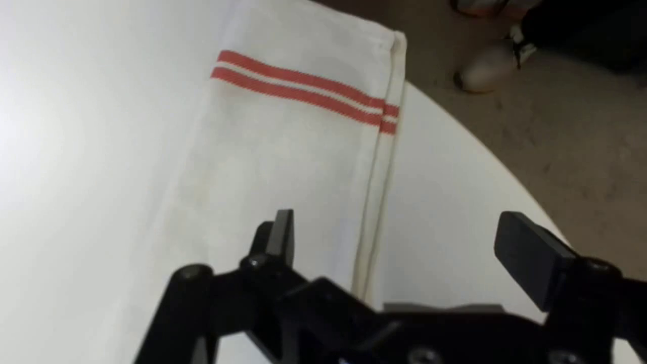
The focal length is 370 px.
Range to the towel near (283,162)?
Around 26.3 centimeters
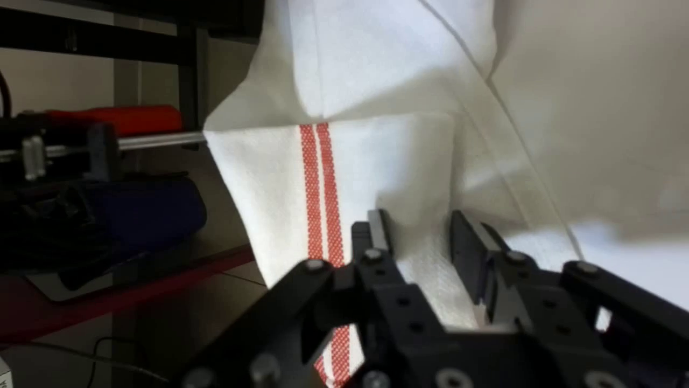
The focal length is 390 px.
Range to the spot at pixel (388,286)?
Around 10.6 centimeters
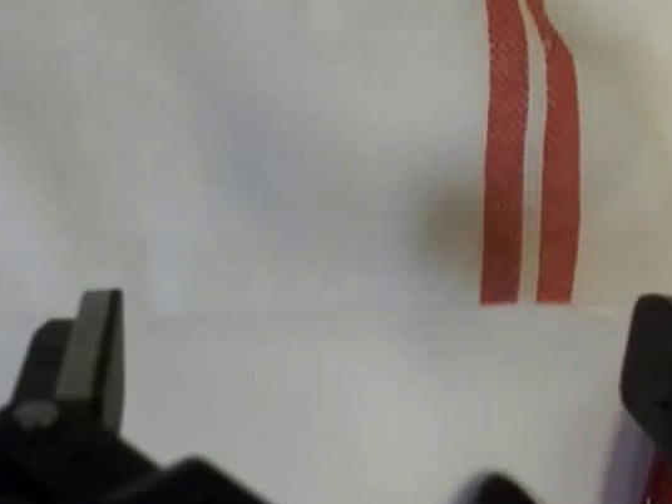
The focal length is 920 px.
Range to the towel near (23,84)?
Around 23.0 centimeters
